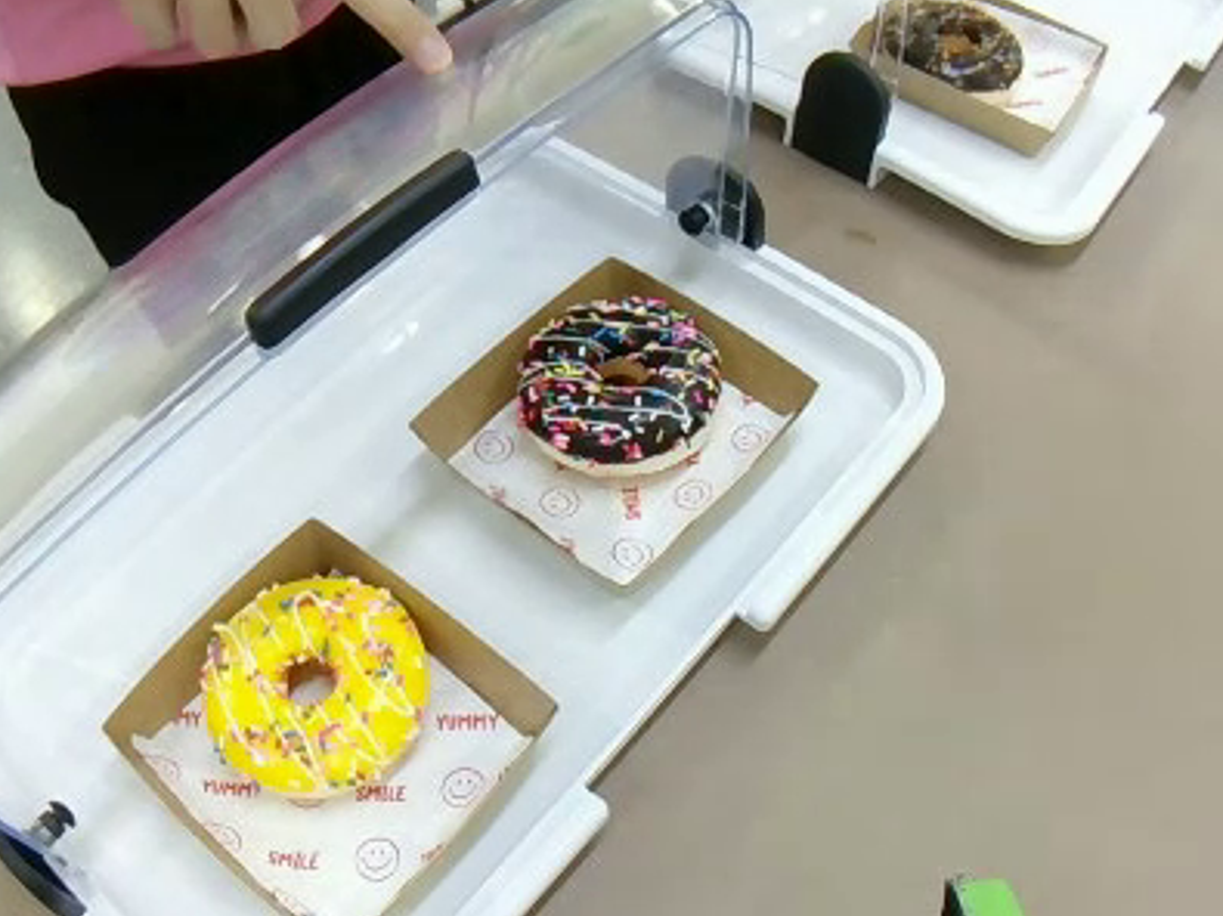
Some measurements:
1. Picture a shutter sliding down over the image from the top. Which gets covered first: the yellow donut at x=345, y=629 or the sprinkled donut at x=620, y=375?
the sprinkled donut
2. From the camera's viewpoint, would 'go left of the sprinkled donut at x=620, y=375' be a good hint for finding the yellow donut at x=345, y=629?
yes
